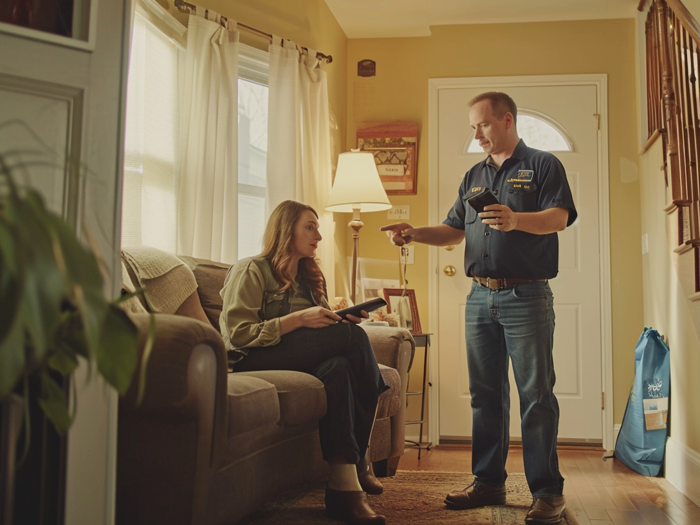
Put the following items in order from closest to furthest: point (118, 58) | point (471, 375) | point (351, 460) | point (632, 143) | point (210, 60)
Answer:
point (118, 58) → point (351, 460) → point (471, 375) → point (210, 60) → point (632, 143)

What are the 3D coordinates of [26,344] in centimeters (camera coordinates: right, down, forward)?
(-35, 9, 77)

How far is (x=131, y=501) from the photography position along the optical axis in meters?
1.64

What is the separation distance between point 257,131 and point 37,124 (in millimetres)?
2463

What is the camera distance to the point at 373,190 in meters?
3.81

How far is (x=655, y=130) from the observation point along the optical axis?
132 inches

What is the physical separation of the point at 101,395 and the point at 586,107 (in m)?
3.65

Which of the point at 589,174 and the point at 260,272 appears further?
the point at 589,174

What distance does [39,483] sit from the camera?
1256 mm

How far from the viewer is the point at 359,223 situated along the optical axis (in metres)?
3.93

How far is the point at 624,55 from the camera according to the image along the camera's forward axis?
423 centimetres

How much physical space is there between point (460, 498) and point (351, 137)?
271cm

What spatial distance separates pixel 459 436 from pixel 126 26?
3.32 metres

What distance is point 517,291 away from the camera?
7.64ft

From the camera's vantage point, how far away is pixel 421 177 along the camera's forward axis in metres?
4.40

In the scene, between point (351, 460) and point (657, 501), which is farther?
point (657, 501)

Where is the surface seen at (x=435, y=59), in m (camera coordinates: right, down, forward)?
(0.55, -1.30, 4.46)

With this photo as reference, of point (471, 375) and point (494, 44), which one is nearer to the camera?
point (471, 375)

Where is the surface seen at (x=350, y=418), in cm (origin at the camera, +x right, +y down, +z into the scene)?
(0, 48, 217)

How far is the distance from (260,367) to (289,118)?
67.6 inches

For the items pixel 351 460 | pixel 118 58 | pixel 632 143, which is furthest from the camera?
pixel 632 143

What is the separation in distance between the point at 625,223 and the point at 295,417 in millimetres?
2806

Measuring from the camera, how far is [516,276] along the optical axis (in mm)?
2339
